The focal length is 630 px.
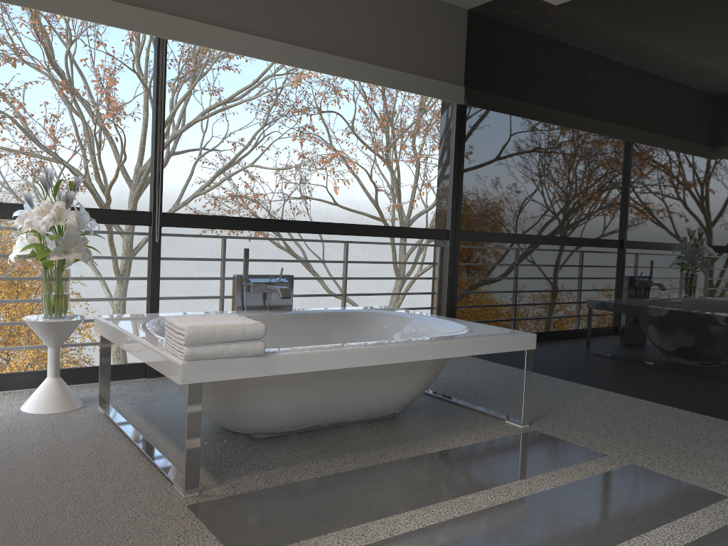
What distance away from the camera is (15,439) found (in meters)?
2.83

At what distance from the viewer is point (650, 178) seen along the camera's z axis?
13.5ft

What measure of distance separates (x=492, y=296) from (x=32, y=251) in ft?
11.2

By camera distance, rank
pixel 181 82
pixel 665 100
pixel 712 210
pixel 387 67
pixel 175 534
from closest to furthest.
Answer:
1. pixel 175 534
2. pixel 712 210
3. pixel 665 100
4. pixel 387 67
5. pixel 181 82

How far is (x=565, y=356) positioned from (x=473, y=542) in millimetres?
2811

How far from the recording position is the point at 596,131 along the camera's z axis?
14.6 feet

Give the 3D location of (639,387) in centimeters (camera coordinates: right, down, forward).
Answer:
(182, 79, 416)

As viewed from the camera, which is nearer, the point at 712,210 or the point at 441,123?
the point at 712,210

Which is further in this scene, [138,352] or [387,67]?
[387,67]

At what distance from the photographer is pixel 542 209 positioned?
482 centimetres

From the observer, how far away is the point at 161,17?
3.97 m

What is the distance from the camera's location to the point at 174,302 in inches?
216

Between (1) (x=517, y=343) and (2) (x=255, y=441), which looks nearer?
(2) (x=255, y=441)

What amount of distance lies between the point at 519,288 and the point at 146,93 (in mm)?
14623

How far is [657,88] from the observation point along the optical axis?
161 inches

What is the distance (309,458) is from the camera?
9.09 feet

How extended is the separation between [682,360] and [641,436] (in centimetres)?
85

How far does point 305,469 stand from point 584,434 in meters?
1.56

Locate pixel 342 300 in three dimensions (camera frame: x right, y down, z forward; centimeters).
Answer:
(-29, 44, 832)

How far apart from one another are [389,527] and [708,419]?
2.50 m

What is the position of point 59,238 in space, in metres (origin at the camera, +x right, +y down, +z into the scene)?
(-1.54, -0.14, 3.19)

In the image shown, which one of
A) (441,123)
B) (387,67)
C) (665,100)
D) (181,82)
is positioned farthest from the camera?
(181,82)

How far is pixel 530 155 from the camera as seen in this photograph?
4.91 m
